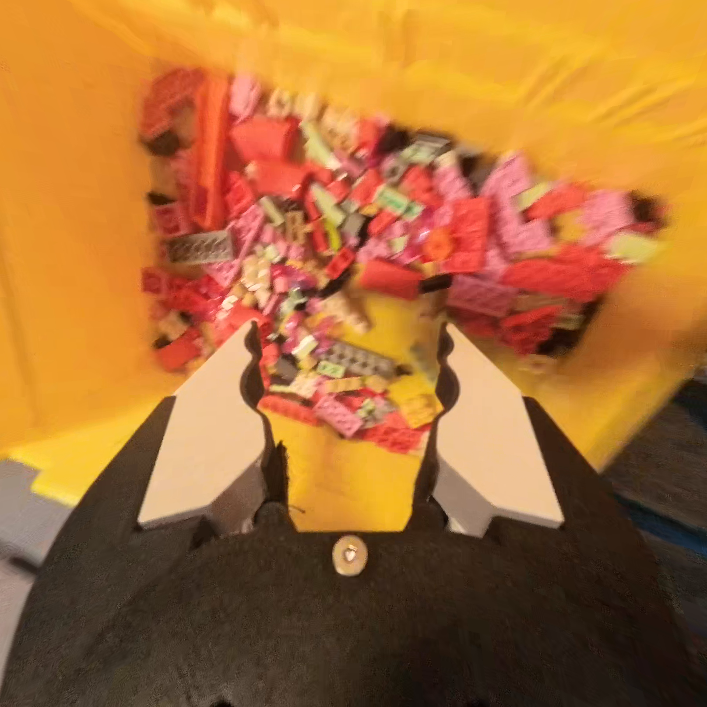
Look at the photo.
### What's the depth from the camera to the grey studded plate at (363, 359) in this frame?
18.9 centimetres from the camera.

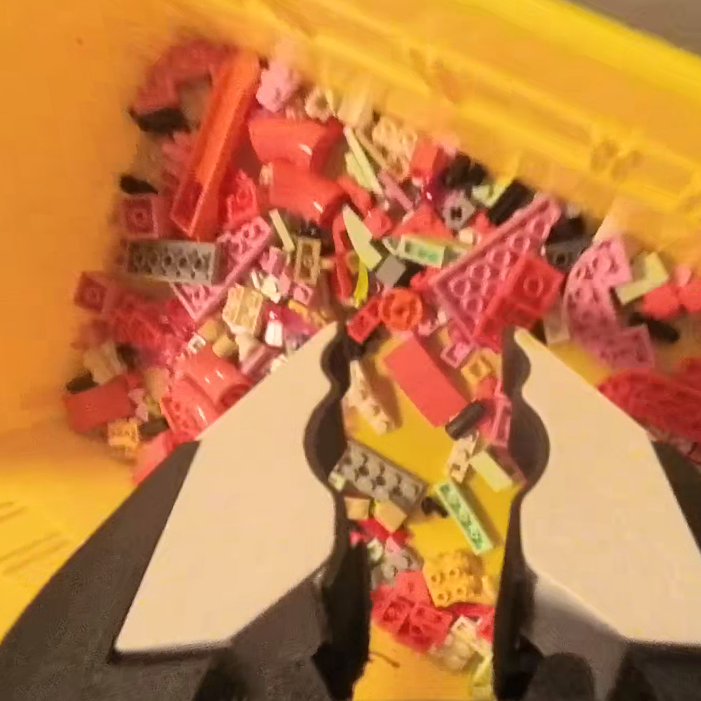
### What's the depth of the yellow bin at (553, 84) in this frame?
9.9 centimetres from the camera.

